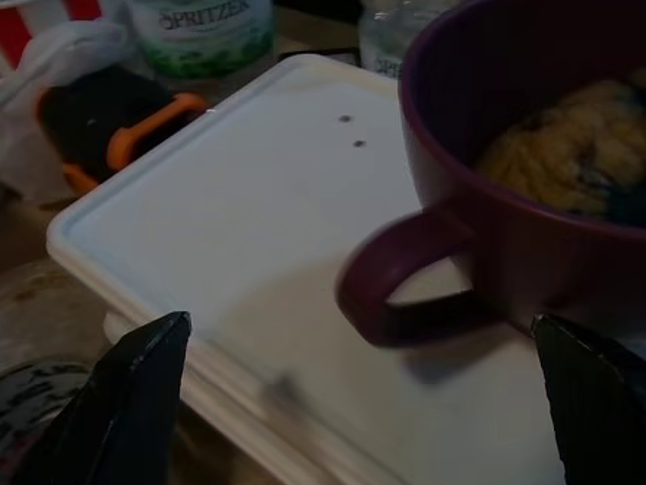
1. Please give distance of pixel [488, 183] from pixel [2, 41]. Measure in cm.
Approximately 28.0 centimetres.
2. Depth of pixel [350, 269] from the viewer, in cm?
Approximately 14.8 centimetres.
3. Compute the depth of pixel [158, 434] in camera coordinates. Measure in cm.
Approximately 9.0 centimetres.
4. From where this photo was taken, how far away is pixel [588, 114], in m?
Approximately 0.172 metres.
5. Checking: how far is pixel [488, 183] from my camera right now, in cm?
Approximately 12.3 centimetres.
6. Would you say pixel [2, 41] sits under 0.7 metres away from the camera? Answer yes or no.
Yes.
